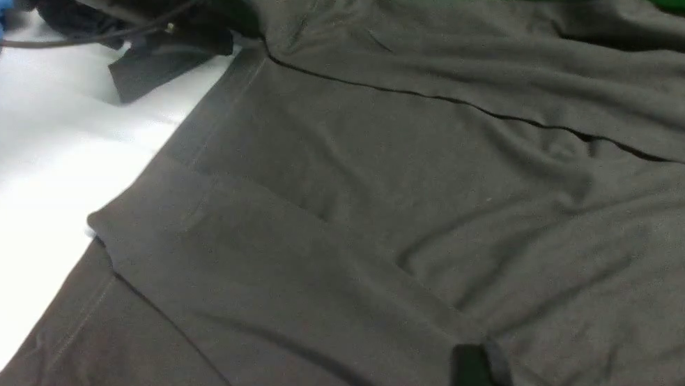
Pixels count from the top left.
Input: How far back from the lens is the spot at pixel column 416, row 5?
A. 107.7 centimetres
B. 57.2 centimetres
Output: B. 57.2 centimetres
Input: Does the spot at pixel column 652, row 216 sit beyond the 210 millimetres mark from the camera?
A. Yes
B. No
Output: A. Yes
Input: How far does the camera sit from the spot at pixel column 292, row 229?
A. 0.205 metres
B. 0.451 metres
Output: B. 0.451 metres
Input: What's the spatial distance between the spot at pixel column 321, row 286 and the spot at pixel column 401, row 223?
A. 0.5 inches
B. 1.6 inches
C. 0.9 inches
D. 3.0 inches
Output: D. 3.0 inches
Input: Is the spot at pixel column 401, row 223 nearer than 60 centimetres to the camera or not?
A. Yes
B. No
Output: A. Yes
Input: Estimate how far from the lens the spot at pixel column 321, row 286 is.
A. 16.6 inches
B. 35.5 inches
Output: A. 16.6 inches
